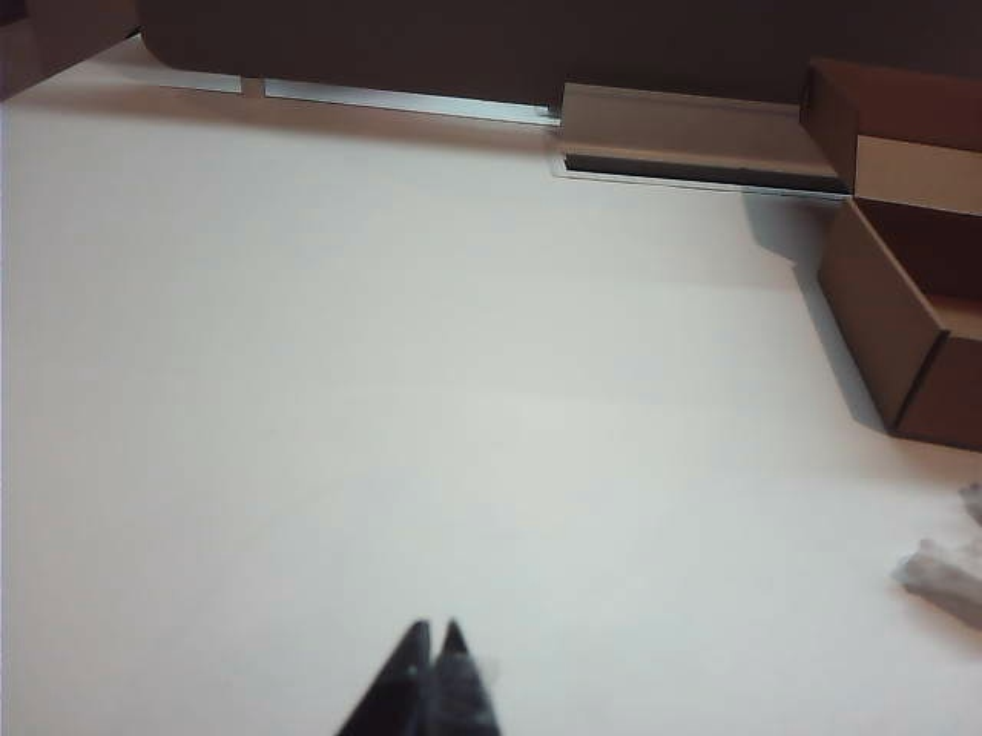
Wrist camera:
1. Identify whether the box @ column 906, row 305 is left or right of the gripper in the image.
Right.
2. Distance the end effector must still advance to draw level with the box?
26.8 centimeters.
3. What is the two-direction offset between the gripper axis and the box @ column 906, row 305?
Right: 21.3 centimeters, down: 6.6 centimeters.
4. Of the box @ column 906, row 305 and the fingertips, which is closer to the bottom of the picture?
The fingertips.
